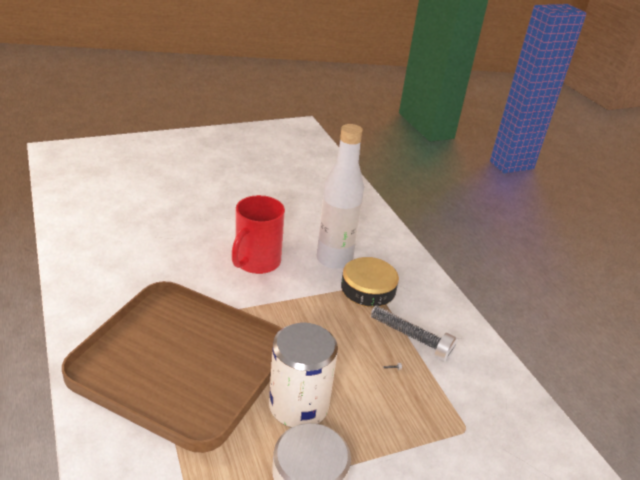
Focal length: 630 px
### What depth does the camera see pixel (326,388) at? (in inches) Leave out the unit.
28.7

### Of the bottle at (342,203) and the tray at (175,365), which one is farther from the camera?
bottle

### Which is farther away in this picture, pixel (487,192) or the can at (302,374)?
pixel (487,192)

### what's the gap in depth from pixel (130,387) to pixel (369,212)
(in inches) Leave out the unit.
14.6

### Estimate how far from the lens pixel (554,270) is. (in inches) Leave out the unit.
87.8

